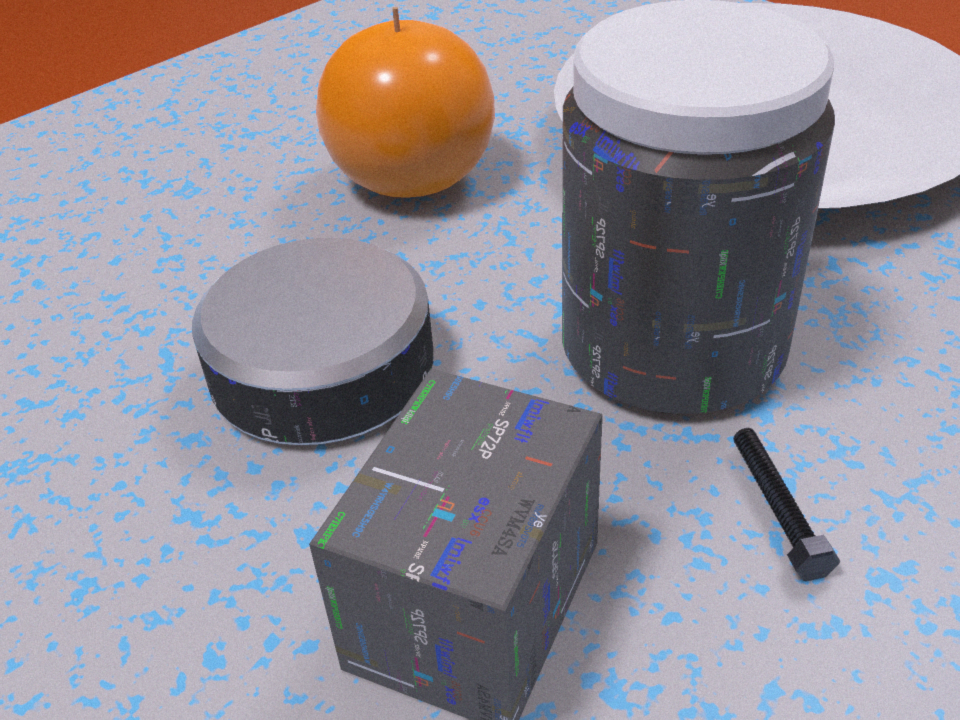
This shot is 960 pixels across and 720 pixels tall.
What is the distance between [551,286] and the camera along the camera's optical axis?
0.425 meters

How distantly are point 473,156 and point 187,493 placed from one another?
19.8 cm

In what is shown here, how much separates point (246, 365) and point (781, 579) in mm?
184

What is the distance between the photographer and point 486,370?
0.389 m

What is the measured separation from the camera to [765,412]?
365 millimetres

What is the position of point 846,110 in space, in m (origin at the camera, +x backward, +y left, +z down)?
(-0.514, -0.183, -0.125)

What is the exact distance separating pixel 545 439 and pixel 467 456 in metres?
0.022

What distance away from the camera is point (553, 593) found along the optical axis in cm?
28.2

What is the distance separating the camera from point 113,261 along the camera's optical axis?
454mm

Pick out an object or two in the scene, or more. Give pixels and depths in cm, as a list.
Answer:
- bolt (787, 512): 31.9 cm
- jar (690, 199): 30.1 cm

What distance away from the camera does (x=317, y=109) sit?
0.456 m

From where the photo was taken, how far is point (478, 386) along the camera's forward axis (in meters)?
0.296

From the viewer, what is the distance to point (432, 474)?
271 mm

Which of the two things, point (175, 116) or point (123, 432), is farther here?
point (175, 116)

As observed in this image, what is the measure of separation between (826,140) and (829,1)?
6.901ft

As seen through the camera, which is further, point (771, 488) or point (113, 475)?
point (113, 475)

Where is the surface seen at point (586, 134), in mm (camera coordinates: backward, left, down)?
(-314, -32, -69)

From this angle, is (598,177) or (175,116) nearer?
(598,177)
